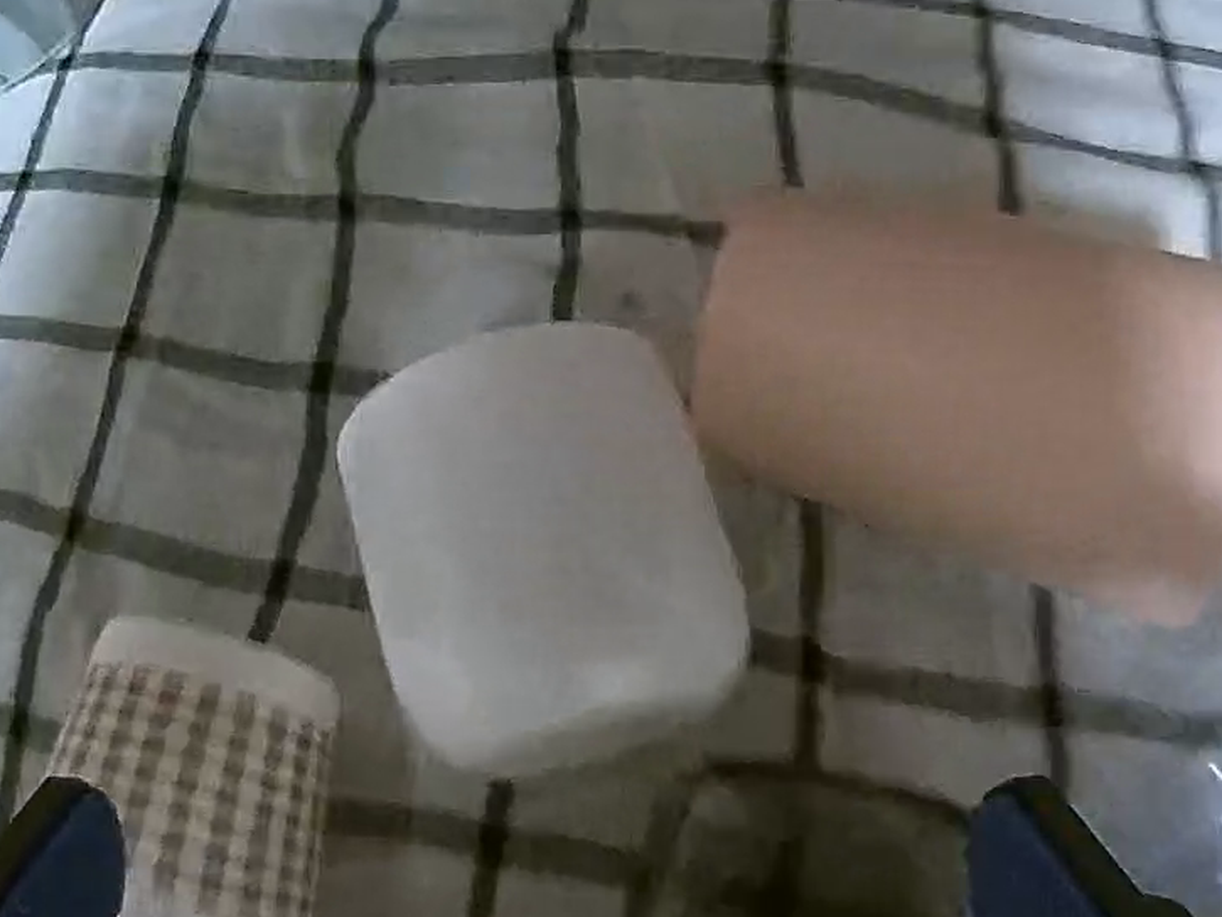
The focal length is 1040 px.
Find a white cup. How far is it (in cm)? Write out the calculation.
Pixel: (538, 528)
Opposite edges: (373, 604), (711, 493)
Apparent span = √((711 − 373)² + (604 − 493)²) = 356 px
Real span ≈ 6.1 cm
Distance = focal length × real span / apparent span = 1040 × 6.1 / 356 = 17.8 cm
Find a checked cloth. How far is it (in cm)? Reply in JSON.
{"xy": [454, 34], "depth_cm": 29.0}
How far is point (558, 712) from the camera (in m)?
0.161
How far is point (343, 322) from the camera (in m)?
0.257
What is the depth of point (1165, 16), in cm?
26.4
